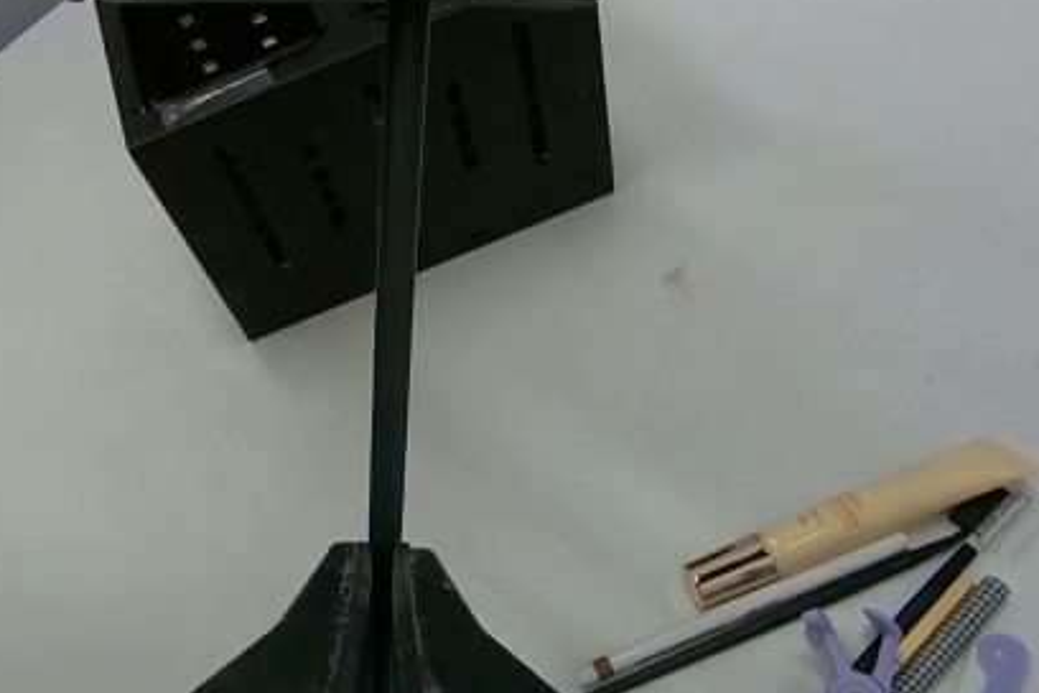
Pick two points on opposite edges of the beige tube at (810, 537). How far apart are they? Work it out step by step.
True span ≈ 12.6 cm
Edge pixels: (688, 588), (1018, 453)
Span in pixels = √((1018 − 688)² + (588 − 453)²) = 357 px
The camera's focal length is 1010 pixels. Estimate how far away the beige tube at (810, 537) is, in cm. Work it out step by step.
Depth = focal length × true span / span in pixels = 1010 × 12.6 / 357 = 35.6 cm
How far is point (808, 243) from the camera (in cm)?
43.0
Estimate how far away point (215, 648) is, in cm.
40.4
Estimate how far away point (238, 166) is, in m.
0.40
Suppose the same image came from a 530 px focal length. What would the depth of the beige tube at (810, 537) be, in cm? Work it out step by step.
Depth = focal length × true span / span in pixels = 530 × 12.6 / 357 = 18.7 cm
